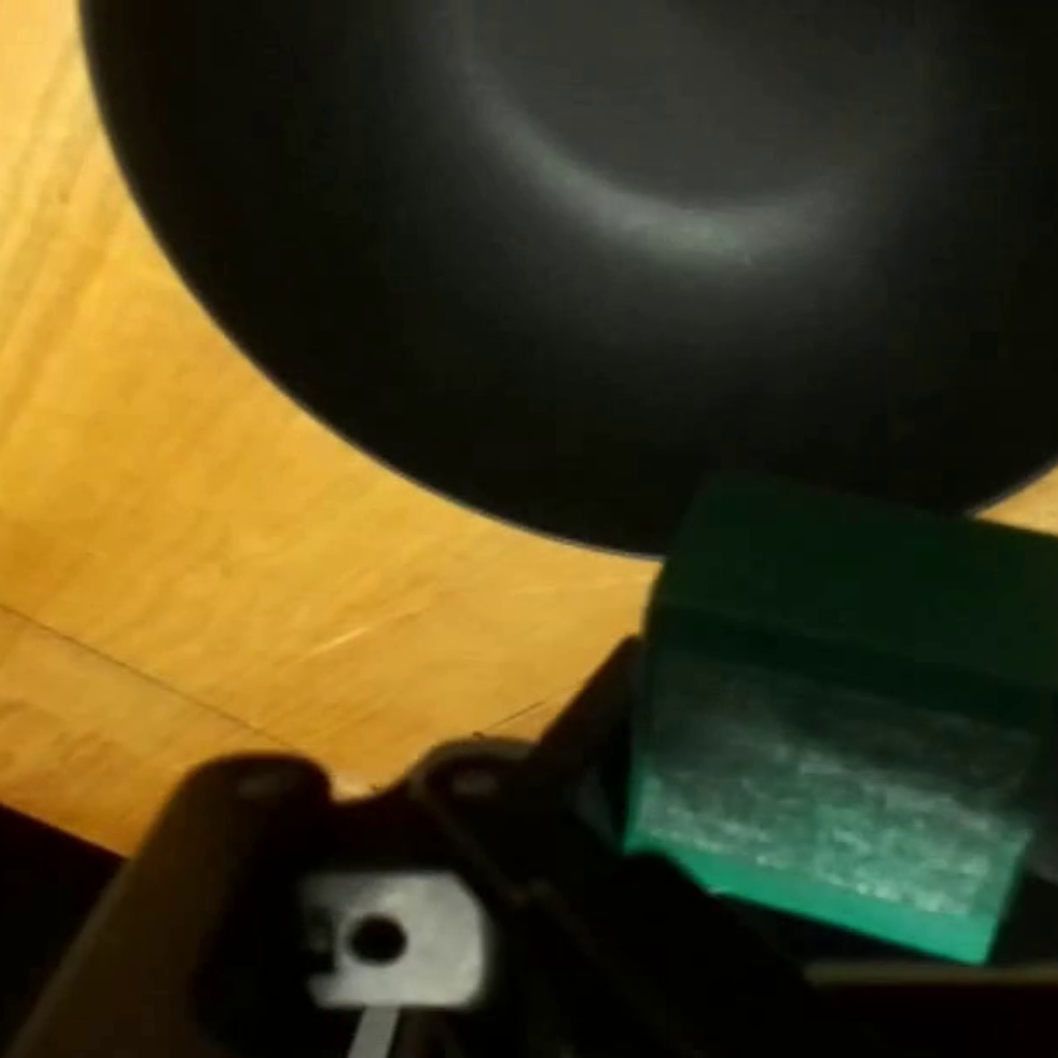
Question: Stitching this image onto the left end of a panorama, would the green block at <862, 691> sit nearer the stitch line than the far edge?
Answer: Yes

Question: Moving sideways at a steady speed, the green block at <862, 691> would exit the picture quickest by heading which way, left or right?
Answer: Right

